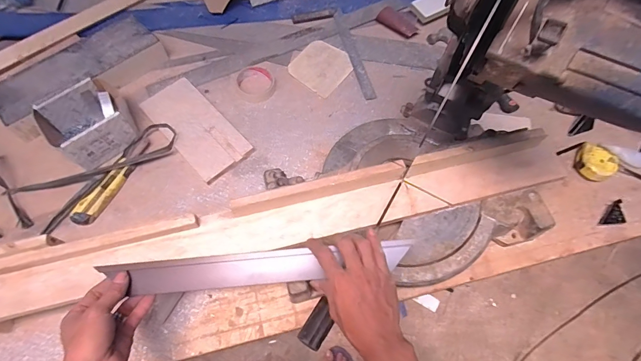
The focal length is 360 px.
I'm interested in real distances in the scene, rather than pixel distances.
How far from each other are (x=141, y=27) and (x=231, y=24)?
0.205 m

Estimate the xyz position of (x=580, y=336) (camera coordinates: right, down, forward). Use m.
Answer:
(0.958, 0.576, 1.311)

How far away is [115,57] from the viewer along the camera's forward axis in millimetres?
760

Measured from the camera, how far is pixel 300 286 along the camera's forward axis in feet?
1.796

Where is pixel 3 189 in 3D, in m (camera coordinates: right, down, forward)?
(-0.594, 0.017, 0.666)

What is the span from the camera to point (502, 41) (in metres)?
0.328

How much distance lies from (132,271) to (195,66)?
0.510 meters

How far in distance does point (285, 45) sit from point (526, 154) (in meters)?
0.579

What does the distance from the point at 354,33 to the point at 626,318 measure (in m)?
1.478

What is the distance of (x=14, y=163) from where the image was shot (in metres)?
0.711

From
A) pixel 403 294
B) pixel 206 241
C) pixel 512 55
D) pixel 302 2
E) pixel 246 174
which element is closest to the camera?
pixel 512 55

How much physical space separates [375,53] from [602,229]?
1.923ft

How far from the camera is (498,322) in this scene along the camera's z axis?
132.9 centimetres

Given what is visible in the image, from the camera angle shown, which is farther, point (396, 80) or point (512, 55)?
point (396, 80)

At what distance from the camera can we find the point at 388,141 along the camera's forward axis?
63.3cm

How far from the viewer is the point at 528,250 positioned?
2.134 ft

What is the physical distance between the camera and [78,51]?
745 millimetres

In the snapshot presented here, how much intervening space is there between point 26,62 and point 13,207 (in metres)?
0.329

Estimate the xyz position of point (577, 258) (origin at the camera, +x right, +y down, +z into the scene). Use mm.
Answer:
(1009, 306, 1393)

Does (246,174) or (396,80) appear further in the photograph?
(396,80)

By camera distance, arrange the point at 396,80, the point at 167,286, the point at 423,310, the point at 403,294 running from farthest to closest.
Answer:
the point at 423,310 → the point at 396,80 → the point at 403,294 → the point at 167,286

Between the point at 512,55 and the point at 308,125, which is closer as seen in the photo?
the point at 512,55

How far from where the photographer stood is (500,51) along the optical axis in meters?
0.332
